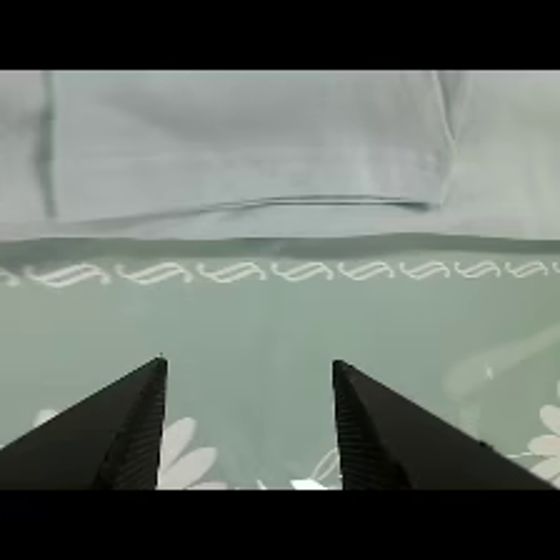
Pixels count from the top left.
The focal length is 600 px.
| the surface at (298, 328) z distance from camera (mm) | 280 |
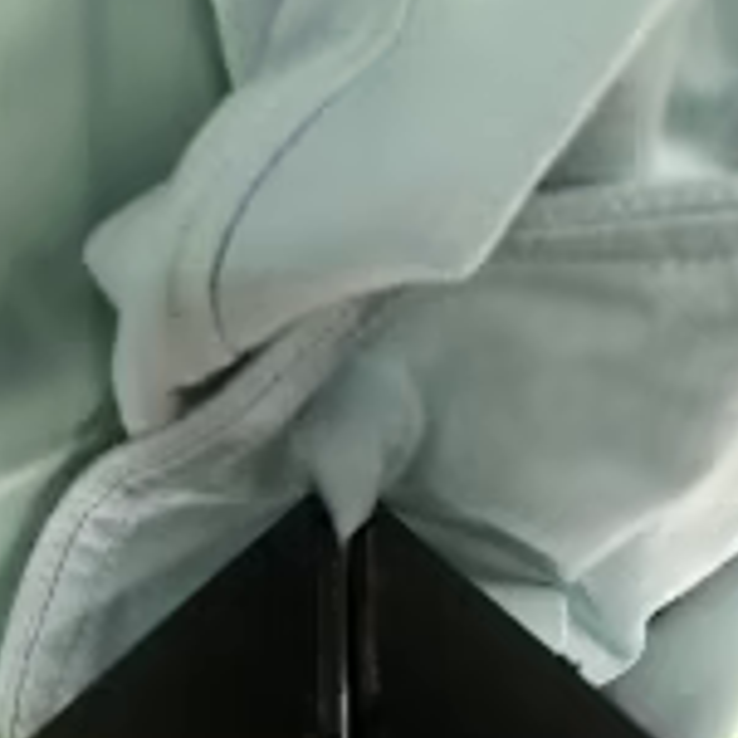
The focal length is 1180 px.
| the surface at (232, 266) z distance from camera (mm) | 123 |
